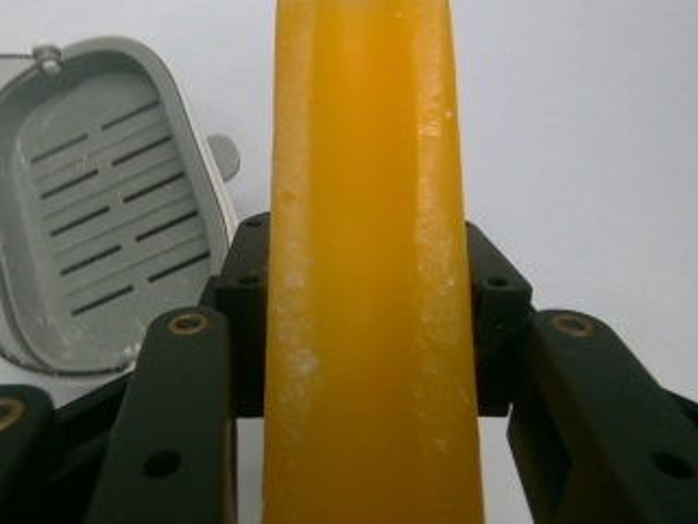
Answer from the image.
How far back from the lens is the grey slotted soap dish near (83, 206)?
About 17.3 cm.
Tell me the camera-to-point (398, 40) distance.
About 8.2 cm.
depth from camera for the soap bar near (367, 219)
About 7.6 cm.
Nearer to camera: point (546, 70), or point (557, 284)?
Point (557, 284).
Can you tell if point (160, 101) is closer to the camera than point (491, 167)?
Yes.
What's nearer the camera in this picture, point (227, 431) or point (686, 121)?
Point (227, 431).
